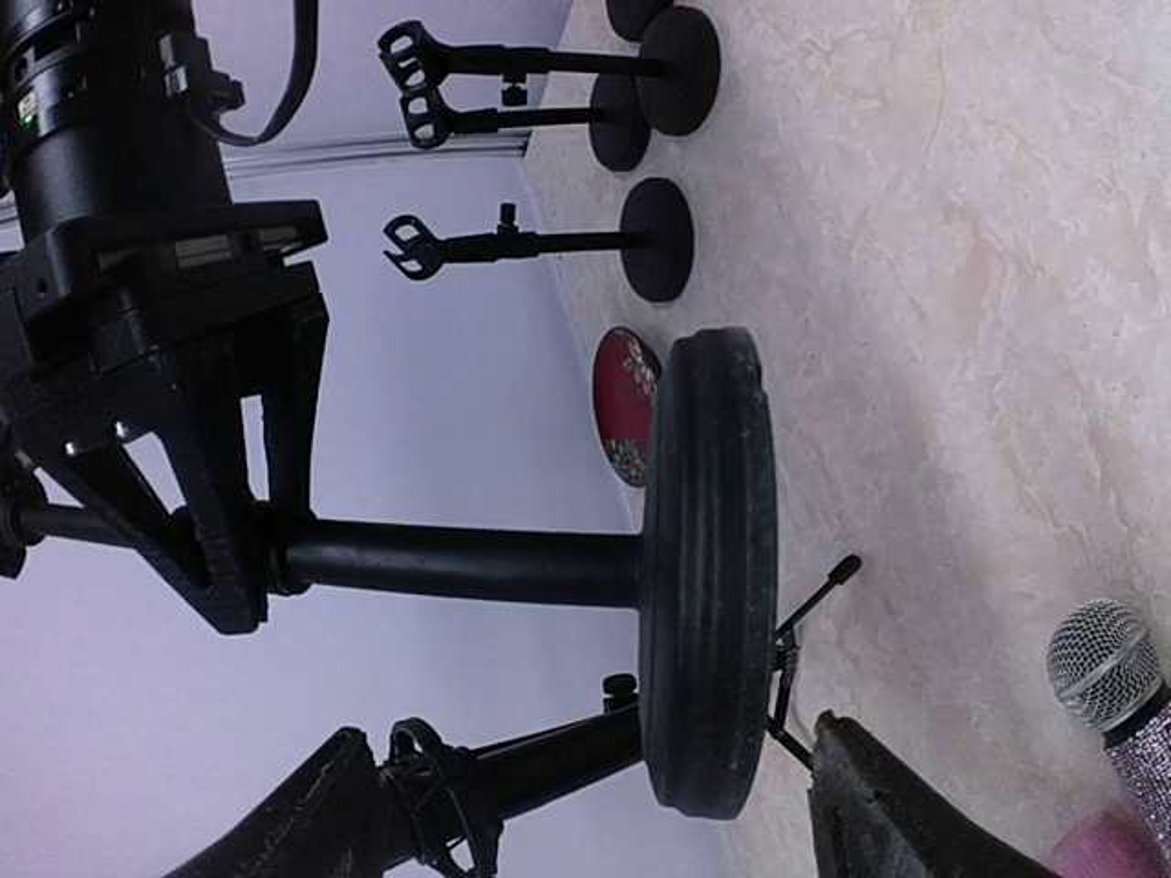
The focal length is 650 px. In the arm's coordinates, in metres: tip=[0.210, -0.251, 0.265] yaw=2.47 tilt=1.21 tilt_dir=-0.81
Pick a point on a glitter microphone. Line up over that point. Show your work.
Glitter microphone: at (1109, 663)
Where the gripper would land: (673, 735)
Gap right in the picture ≈ 0.004 m
Gap up in the picture ≈ -0.068 m (measured parallel to the ground, though from here the point appears above the landing spot)
Picture right, in the arm's axes = (cos(yaw), sin(yaw)) = (cos(2.47), sin(2.47)) = (-0.783, 0.622)
Picture up, in the arm's axes = (-sin(yaw), cos(yaw)) = (-0.622, -0.783)
Move = gap right * picture right + gap up * picture up = 0.004 * (-0.783, 0.622) + (-0.068) * (-0.622, -0.783) = (0.039, 0.056) m
Goal = tip + move = (0.210, -0.251) + (0.039, 0.056) = (0.249, -0.195) m
Distance to move = sqrt(0.039^2 + 0.056^2) = 0.068 m
Lined up already (within 0.02 m)? 0.068 >= 0.02, so no
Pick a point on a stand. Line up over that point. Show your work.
Stand: at (712, 569)
Where the gripper would land: (673, 735)
Gap right in the picture ≈ -0.002 m
Gap up in the picture ≈ 0.030 m
Picture right, in the arm's axes = (cos(yaw), sin(yaw)) = (cos(2.47), sin(2.47)) = (-0.783, 0.622)
Picture up, in the arm's axes = (-sin(yaw), cos(yaw)) = (-0.622, -0.783)
Move = gap right * picture right + gap up * picture up = -0.002 * (-0.783, 0.622) + 0.030 * (-0.622, -0.783) = (-0.017, -0.025) m
Goal = tip + move = (0.210, -0.251) + (-0.017, -0.025) = (0.193, -0.276) m
Distance to move = sqrt((-0.017)^2 + (-0.025)^2) = 0.030 m
Lined up already (within 0.02 m)? 0.030 >= 0.02, so no
